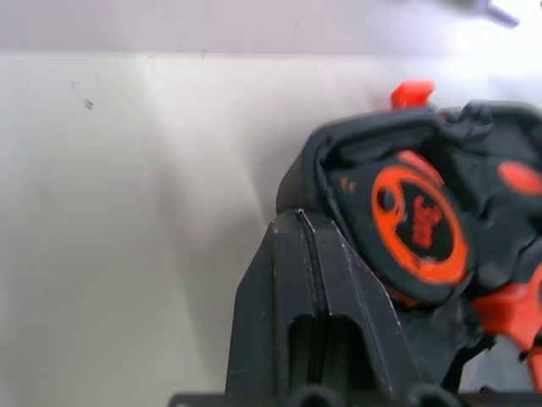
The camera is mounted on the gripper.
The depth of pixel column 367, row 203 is 10.4 cm.
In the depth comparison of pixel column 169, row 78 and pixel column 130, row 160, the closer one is pixel column 130, row 160.
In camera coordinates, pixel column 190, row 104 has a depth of 14.5 cm.
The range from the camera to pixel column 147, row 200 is 11.8 cm.
